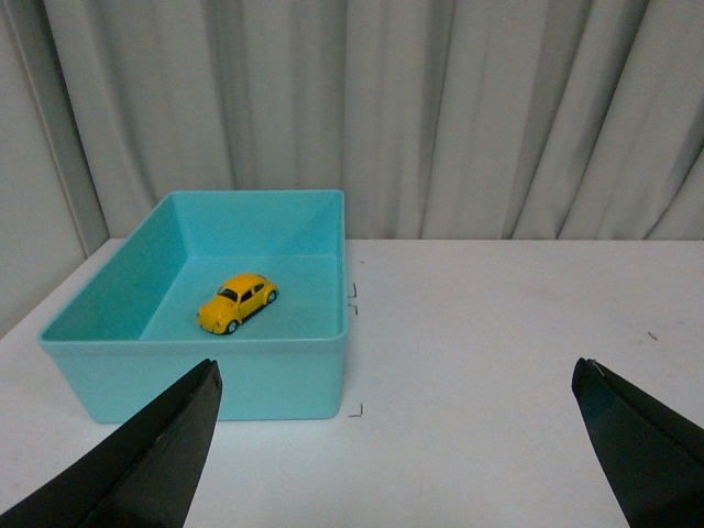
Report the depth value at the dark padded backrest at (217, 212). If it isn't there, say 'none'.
none

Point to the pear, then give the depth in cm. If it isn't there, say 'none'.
none

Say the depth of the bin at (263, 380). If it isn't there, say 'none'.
about 35.5 centimetres

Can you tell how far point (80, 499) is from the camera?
about 6.2 centimetres

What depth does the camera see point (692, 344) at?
about 51.1 centimetres

